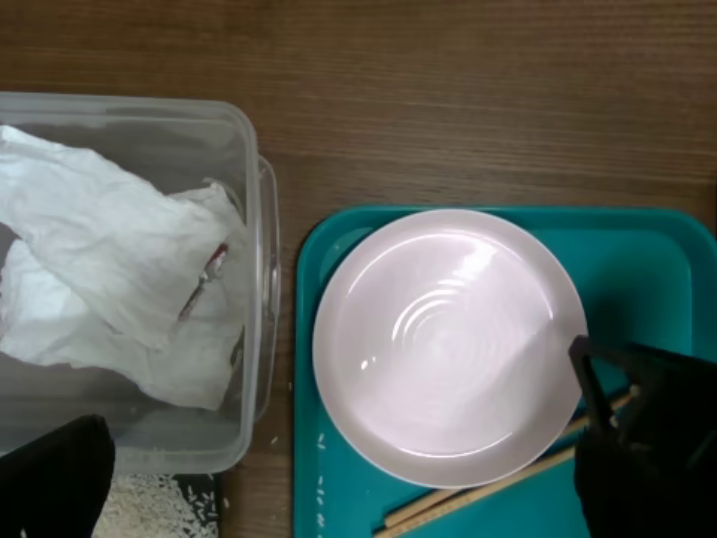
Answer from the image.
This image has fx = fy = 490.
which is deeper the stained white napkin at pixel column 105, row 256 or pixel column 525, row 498 Pixel column 525, row 498
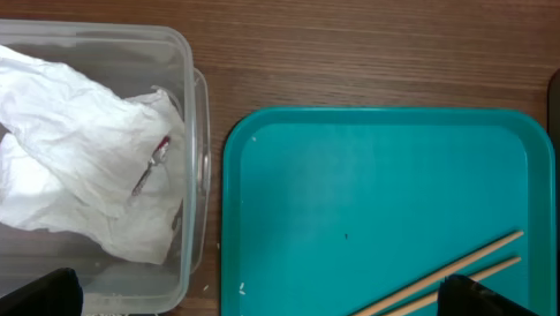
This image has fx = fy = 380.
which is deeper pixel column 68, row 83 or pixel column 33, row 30 Pixel column 68, row 83
